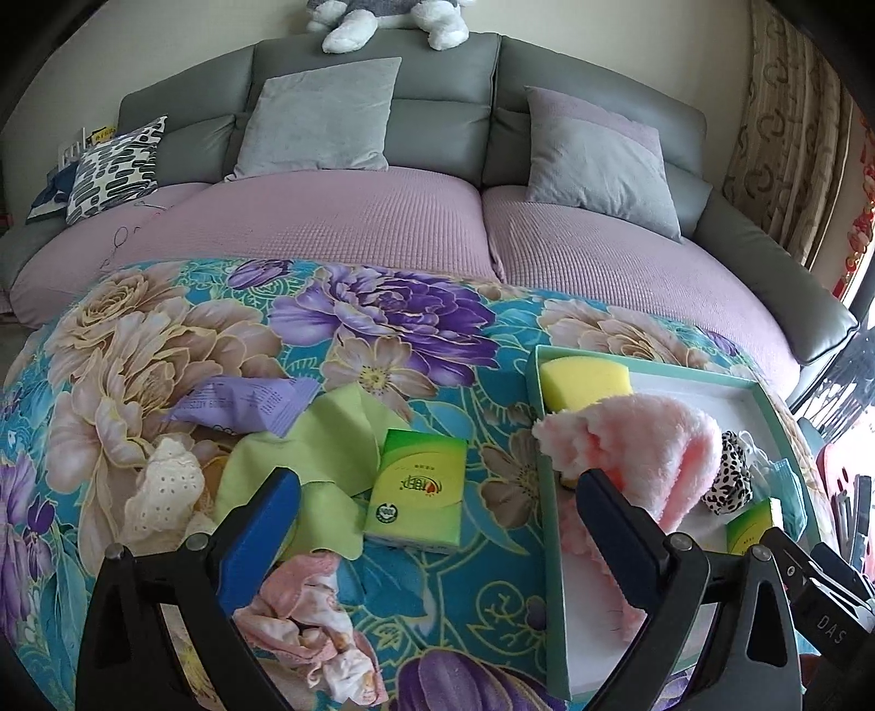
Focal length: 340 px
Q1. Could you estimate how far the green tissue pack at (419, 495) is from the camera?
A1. 16.1 centimetres

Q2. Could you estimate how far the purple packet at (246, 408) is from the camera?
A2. 16.9 centimetres

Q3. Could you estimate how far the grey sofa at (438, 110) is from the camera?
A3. 68.5 centimetres

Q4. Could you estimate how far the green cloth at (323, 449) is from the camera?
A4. 18.3 centimetres

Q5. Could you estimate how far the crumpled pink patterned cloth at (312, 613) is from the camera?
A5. 10.8 centimetres

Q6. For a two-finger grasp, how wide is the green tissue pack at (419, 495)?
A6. 4.6 centimetres

